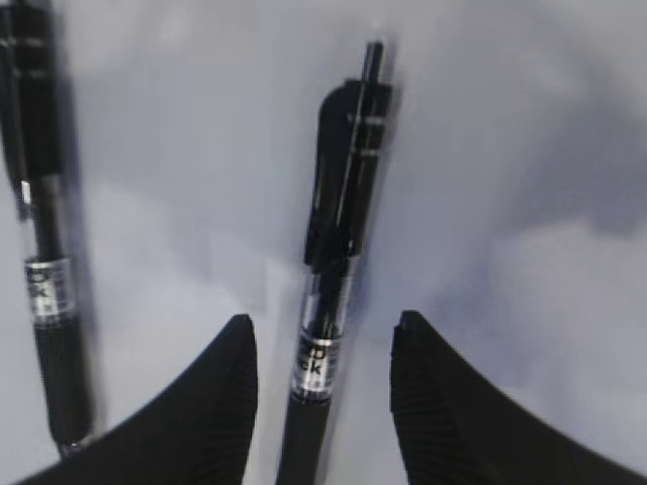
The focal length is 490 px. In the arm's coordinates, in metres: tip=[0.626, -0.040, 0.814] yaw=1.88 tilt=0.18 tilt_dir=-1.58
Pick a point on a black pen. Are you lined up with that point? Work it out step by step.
Black pen: at (340, 262)
Going straight down, the gripper lands at: (324, 312)
Error right in the image ≈ 0.003 m
Error up in the image ≈ 0.014 m
Image right, in the arm's axes = (cos(yaw), sin(yaw)) = (cos(1.88), sin(1.88)) = (-0.304, 0.953)
Image up, in the arm's axes = (-sin(yaw), cos(yaw)) = (-0.953, -0.304)
Move = error right × image right + error up × image up = 0.003 × (-0.304, 0.953) + 0.014 × (-0.953, -0.304) = (-0.014, -0.001) m
Goal = tip + move = (0.626, -0.040) + (-0.014, -0.001) = (0.612, -0.041) m
Length of the move = √((-0.014)² + (-0.001)²) = 0.014 m
Lined up (within 0.02 m)? 0.014 < 0.02, so yes
